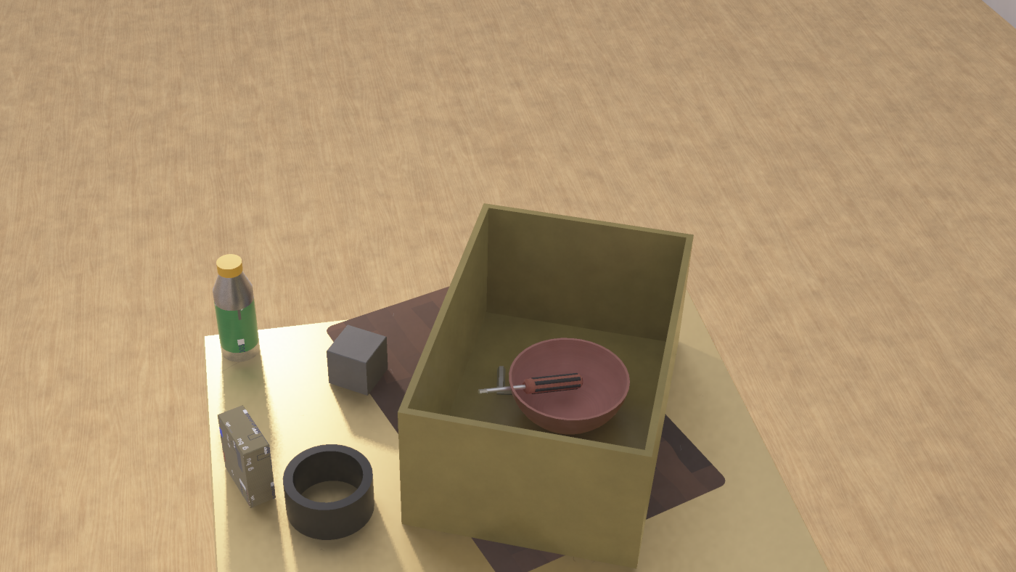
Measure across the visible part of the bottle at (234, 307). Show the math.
Physical span ≈ 4.6 cm
Endpoints: (215, 310), (254, 305)
Span in the image = √((254 - 215)² + (310 - 305)²) = 39 px
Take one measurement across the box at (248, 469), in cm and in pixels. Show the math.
Physical span ≈ 11.0 cm
Endpoints: (239, 407), (254, 506)
Span in the image = √((254 - 239)² + (506 - 407)²) = 100 px
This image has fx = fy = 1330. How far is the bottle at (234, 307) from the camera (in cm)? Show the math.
Depth = focal length × physical span / span in the image = 1330 × 4.6 / 39 = 156.9 cm
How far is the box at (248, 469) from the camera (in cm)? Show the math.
Depth = focal length × physical span / span in the image = 1330 × 11.0 / 100 = 146.3 cm
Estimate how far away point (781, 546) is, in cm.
144.3
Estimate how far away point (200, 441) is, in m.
2.695
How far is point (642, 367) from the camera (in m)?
1.659
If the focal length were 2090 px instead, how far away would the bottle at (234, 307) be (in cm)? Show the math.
Depth = focal length × physical span / span in the image = 2090 × 4.6 / 39 = 246.5 cm
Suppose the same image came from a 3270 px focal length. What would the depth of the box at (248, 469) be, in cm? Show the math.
Depth = focal length × physical span / span in the image = 3270 × 11.0 / 100 = 359.7 cm
